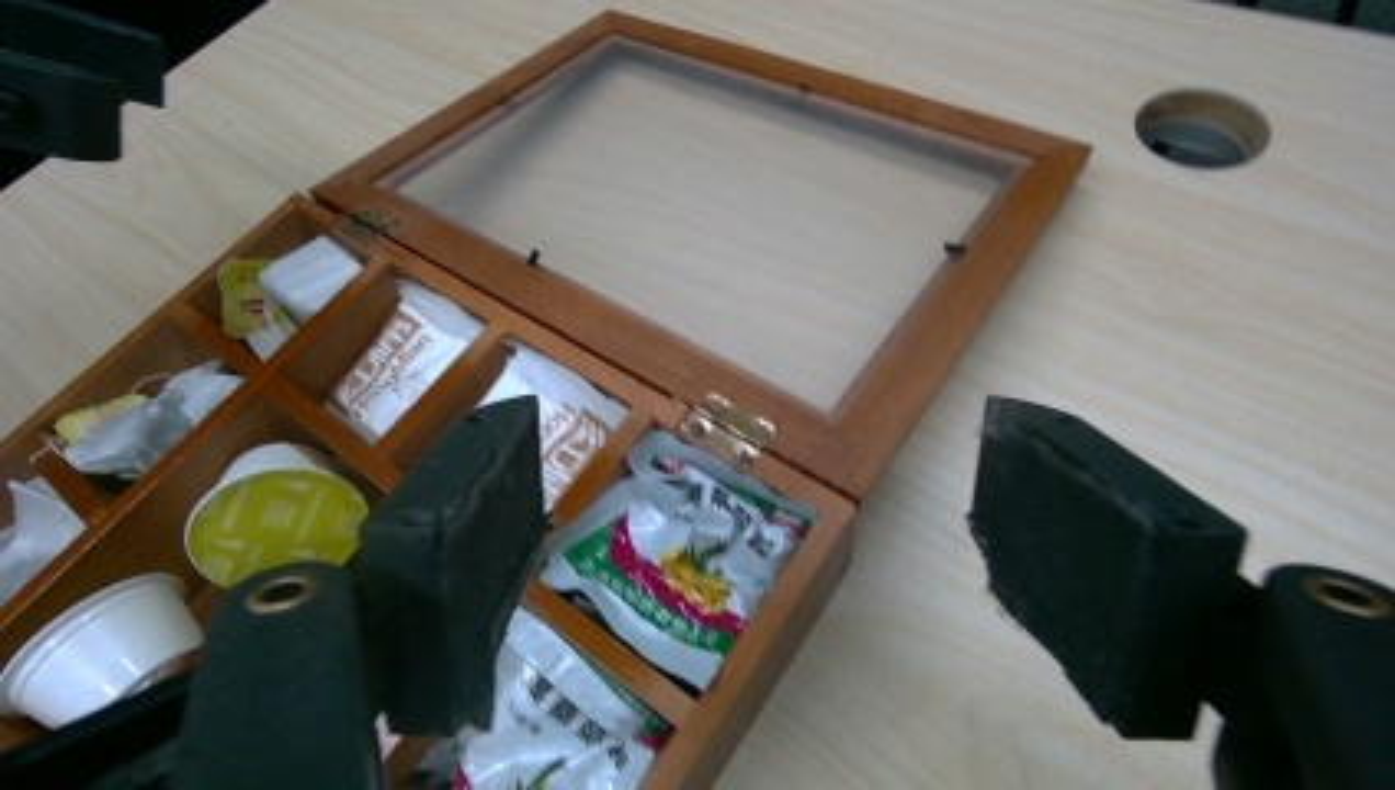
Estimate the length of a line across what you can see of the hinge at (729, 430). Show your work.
Real size ≈ 2.3 cm
Edges: (691, 411), (762, 447)
Apparent size = sqrt((762 - 691)^2 + (447 - 411)^2) = 80 px
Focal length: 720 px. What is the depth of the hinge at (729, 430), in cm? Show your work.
Distance = focal length * real size / apparent size = 720 * 2.3 / 80 = 20.7 cm
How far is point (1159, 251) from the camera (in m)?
0.272
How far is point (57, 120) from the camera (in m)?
0.186
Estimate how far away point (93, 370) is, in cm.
26.2
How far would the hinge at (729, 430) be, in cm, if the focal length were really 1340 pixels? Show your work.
Distance = focal length * real size / apparent size = 1340 * 2.3 / 80 = 38.5 cm
